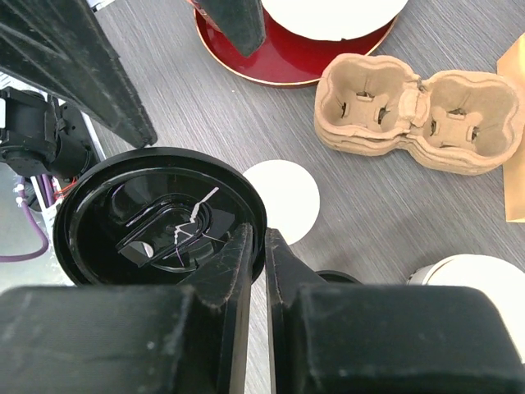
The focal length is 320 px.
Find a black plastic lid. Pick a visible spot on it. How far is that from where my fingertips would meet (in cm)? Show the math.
Where the fingertips would meet: at (257, 235), depth ≈ 14.9 cm
Black plastic lid: at (152, 213), depth ≈ 13.9 cm
Ahead = object depth − fingertip depth = 13.9 − 14.9 = -1.0 cm
Right of the fingertips ≈ -4.6 cm
Down from the fingertips ≈ -1.1 cm
Straight-line distance = √(ahead² + right² + down²) = √((-1.0)² + (-4.6)² + (-1.1)²) = 4.8 cm
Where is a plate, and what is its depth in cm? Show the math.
Position in the image: (316, 20)
Edges: (275, 20), (390, 20)
Size in the image = 390 − 275 = 115 px
True size ≈ 14.8 cm
Distance from the camera = focal length × true size / size in the image = 320 × 14.8 / 115 = 41.2 cm
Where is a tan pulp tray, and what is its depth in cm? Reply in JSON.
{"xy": [458, 121], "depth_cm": 37.8}
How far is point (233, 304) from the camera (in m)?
0.071
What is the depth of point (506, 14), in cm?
42.3
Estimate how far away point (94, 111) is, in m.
0.114
